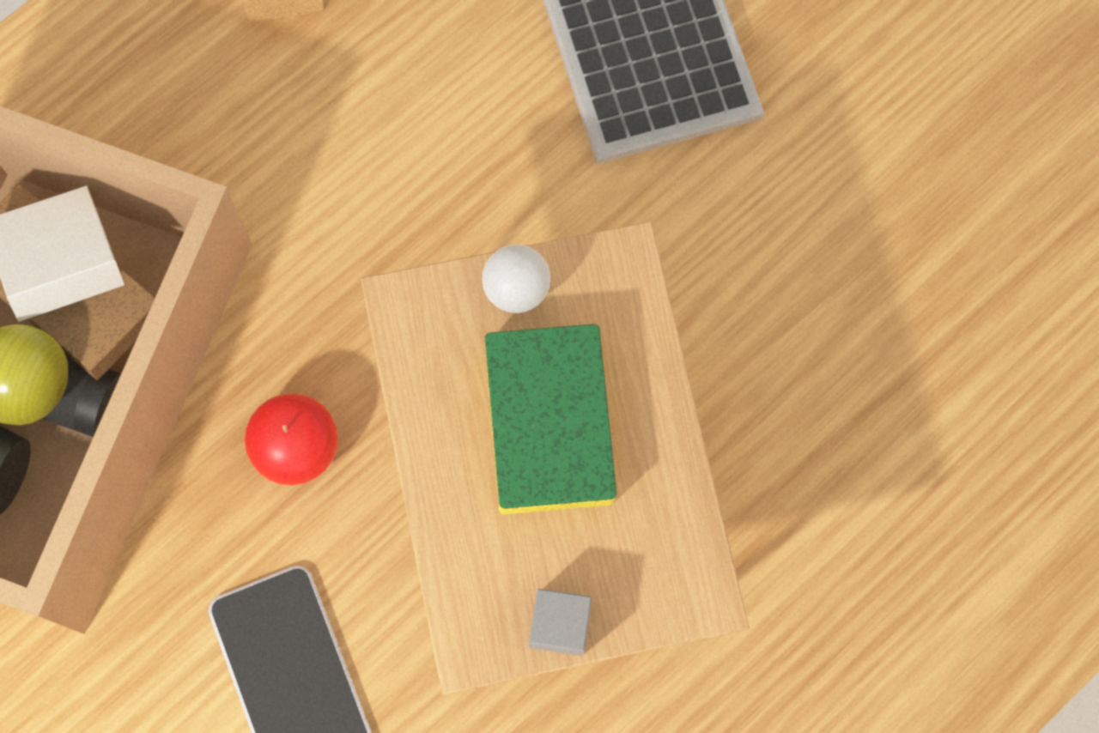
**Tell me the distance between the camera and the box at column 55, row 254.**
~111.4 cm

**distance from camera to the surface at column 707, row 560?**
~103.8 cm

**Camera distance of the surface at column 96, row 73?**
~125.9 cm

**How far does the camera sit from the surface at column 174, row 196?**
~112.7 cm

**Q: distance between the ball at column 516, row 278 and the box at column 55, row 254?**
~31.6 cm

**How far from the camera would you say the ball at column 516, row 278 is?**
~103.6 cm

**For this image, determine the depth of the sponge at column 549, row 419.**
~103.1 cm

